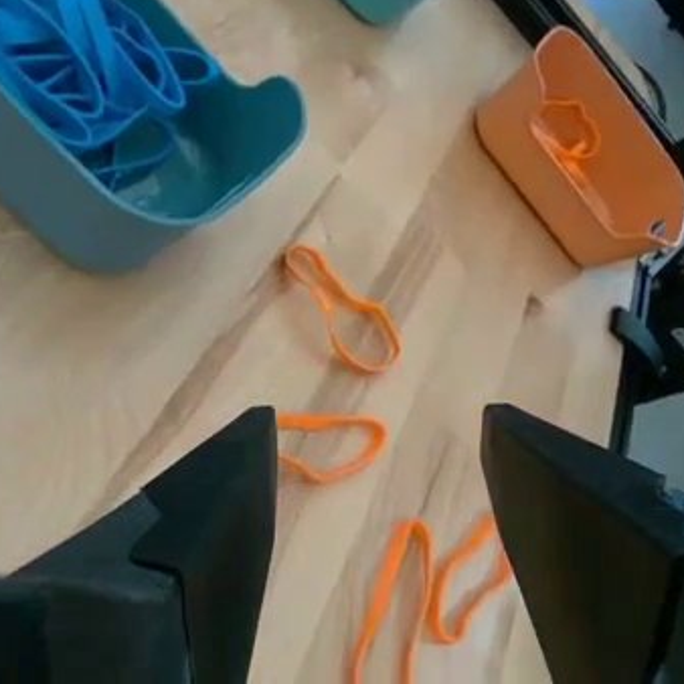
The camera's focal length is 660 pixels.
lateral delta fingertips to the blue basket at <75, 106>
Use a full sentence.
The left/right gap between the gripper fingers and the blue basket at <75, 106> measures 9.6 centimeters to the left.
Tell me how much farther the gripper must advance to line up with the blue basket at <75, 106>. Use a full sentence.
The axial distance from the jaws to the blue basket at <75, 106> is 15.0 centimeters.
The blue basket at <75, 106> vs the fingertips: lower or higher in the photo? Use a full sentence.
The blue basket at <75, 106> is higher in the photo.
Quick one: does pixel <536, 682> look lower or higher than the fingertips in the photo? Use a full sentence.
In the photo, pixel <536, 682> appears lower than the fingertips.
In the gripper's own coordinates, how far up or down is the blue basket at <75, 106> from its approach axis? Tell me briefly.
Move the gripper 5.0 centimeters up.
